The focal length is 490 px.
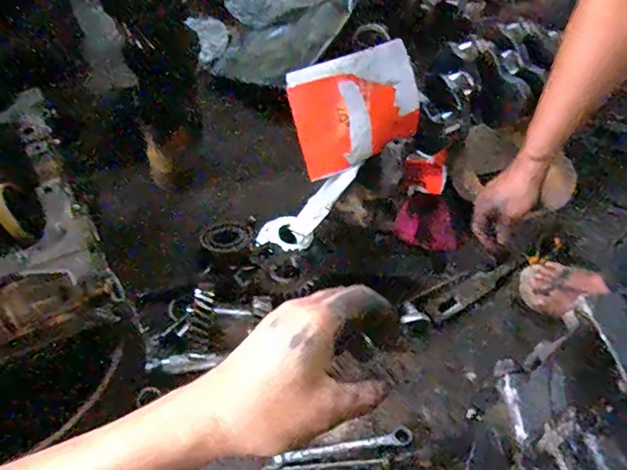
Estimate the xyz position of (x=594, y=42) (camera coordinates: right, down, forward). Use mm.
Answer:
(306, -211, 533)

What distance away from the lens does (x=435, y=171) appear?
3.272 feet

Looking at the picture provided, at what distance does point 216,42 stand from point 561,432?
113.6cm

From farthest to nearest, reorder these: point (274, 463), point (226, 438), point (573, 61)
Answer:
point (274, 463) > point (573, 61) > point (226, 438)

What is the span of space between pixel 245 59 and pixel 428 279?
0.745 metres

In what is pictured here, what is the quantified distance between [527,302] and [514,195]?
0.355 metres

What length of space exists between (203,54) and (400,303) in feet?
2.604

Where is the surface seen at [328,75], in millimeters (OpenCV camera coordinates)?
(23, -236, 712)

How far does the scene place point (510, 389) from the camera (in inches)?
23.45

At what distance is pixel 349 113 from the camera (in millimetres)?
741

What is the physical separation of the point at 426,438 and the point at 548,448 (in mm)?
268

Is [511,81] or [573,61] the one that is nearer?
[573,61]

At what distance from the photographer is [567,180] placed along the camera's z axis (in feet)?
3.143

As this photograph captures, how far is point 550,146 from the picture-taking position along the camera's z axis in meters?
0.601

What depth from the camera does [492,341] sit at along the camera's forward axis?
85.7 cm

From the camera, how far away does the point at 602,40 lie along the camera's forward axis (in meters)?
0.531

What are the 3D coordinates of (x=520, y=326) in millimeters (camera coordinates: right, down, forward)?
(363, 160, 876)

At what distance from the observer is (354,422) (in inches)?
29.51

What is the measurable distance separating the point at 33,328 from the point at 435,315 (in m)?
0.627

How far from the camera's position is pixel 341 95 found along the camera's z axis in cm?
72.6

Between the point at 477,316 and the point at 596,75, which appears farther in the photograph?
the point at 477,316

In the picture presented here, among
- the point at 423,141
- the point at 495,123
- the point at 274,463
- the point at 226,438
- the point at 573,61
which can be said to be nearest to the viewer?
the point at 226,438

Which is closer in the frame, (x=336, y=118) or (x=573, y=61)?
(x=573, y=61)
